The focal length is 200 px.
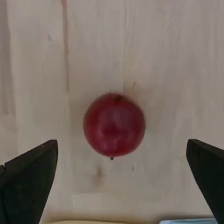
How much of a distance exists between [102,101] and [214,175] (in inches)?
3.68

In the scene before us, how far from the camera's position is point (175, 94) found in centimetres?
18.2

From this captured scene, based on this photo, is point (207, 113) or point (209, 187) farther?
point (207, 113)

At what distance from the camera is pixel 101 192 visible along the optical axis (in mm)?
192

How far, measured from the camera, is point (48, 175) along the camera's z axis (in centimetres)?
9.1

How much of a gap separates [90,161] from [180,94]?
0.102m

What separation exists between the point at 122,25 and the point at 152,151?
115mm

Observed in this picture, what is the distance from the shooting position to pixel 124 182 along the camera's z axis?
0.633 ft

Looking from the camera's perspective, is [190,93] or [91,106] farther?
[190,93]

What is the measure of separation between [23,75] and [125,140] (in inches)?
3.99

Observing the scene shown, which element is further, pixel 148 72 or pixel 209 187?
pixel 148 72

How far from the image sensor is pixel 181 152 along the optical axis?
19.3 centimetres

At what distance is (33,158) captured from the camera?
0.078 metres

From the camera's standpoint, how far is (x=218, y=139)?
0.194 meters

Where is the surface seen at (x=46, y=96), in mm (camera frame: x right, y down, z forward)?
(-56, -14, 172)

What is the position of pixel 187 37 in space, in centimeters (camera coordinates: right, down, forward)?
(6.4, -6.3, 17.5)

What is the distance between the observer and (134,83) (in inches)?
6.98
